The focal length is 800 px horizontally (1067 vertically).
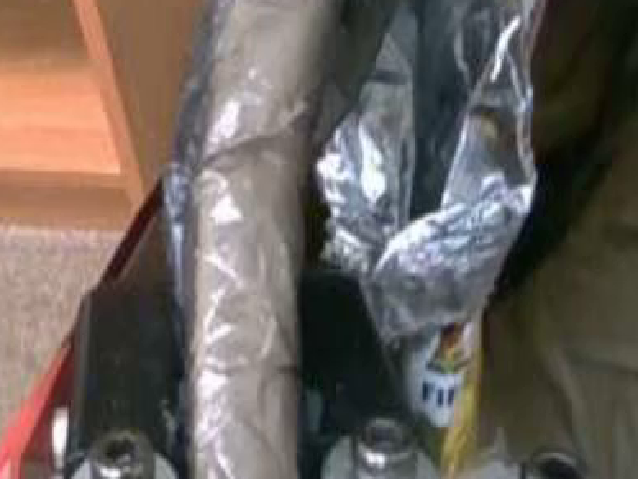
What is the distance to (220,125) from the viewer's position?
113mm

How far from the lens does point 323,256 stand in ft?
0.46

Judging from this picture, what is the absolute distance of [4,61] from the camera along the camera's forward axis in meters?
0.54

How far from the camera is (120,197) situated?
0.52 meters

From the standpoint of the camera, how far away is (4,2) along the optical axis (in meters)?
0.56

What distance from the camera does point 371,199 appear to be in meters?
0.14

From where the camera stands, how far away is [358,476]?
0.339 feet

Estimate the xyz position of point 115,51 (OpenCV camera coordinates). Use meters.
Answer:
(-0.111, -0.078, 0.428)

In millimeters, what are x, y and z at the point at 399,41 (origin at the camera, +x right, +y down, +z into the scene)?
(14, -27, 152)

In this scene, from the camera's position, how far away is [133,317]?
0.12 meters

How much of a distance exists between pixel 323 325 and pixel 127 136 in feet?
1.18

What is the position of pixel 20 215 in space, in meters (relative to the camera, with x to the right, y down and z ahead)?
(-0.210, -0.013, 0.541)

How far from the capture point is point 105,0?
1.343 feet
